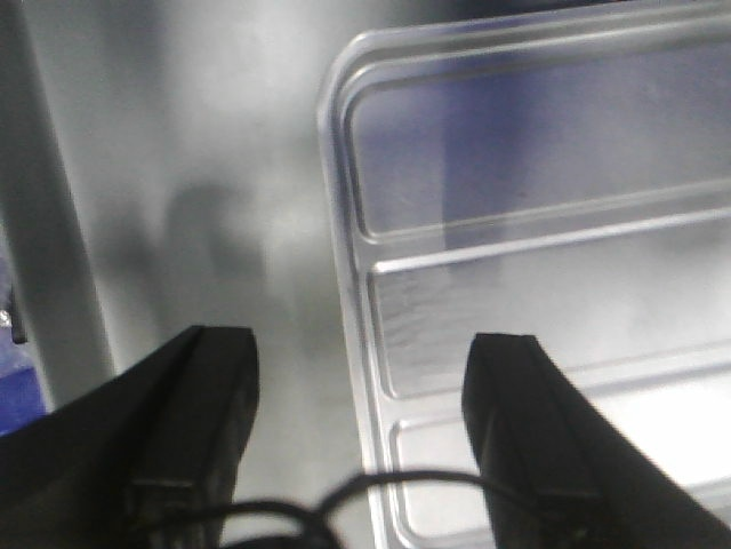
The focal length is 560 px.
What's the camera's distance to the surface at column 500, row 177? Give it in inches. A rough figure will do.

6 inches

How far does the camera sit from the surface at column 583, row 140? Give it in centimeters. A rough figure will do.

14 centimeters

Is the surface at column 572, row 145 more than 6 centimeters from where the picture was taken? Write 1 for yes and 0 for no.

1

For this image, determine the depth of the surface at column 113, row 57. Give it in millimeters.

135 millimeters

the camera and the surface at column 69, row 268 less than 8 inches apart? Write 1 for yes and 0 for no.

1

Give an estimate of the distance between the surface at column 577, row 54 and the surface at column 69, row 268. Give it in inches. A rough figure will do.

5 inches

